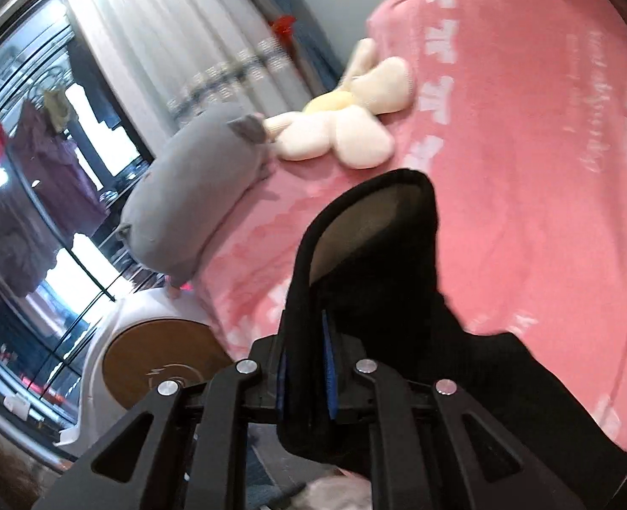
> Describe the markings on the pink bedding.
White bows and lettering
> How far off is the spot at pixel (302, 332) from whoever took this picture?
3.7 inches
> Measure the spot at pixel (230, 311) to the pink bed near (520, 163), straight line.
25.3 inches
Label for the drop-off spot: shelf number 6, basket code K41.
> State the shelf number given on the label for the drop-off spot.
The label gives shelf number 6.
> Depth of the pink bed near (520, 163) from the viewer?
13.6 inches
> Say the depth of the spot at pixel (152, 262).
18.2 inches
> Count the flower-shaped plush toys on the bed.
One
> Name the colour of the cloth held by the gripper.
The cloth held by the gripper is black.
